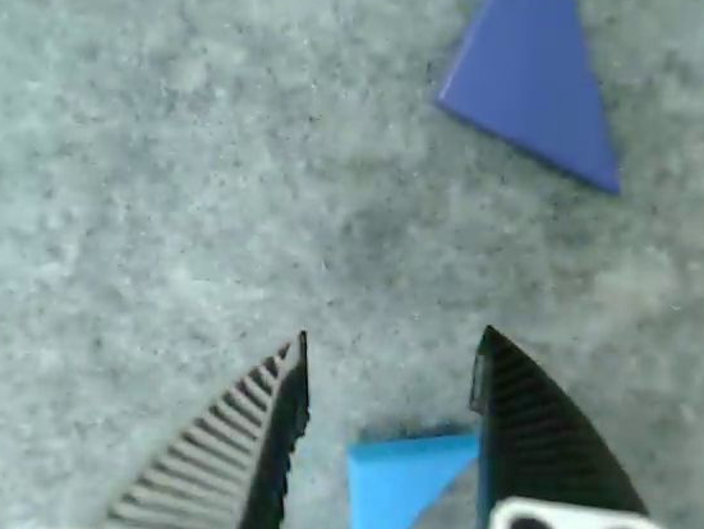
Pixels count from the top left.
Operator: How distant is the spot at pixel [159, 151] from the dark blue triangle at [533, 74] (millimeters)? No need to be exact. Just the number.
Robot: 86
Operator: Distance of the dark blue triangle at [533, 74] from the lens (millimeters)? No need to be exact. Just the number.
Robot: 125
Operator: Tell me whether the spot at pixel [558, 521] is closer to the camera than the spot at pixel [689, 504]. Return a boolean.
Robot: True
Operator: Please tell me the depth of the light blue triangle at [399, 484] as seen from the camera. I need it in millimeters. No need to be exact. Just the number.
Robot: 144
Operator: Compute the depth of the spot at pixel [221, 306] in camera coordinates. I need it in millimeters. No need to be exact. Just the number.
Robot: 144
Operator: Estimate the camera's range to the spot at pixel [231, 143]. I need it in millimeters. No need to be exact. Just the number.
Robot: 137
